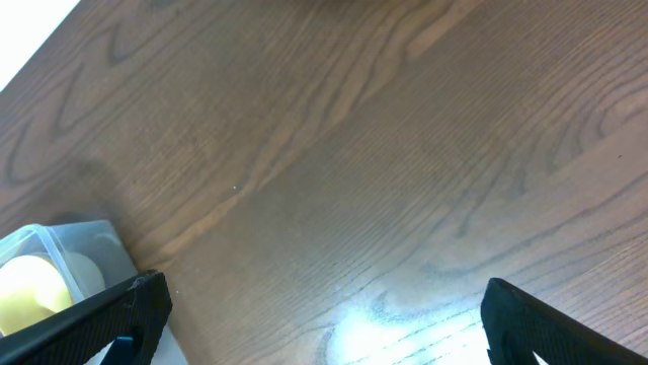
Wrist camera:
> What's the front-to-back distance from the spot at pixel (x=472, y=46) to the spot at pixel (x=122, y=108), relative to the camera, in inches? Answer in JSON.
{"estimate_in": 3.4}
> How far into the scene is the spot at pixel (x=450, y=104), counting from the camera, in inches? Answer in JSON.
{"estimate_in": 13.5}
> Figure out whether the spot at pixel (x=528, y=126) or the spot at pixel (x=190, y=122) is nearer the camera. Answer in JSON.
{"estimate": "spot at pixel (x=528, y=126)"}
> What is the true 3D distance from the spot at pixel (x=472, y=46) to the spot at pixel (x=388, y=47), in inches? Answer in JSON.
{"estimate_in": 3.3}
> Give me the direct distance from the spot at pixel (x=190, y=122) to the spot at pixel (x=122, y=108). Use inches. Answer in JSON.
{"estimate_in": 4.0}
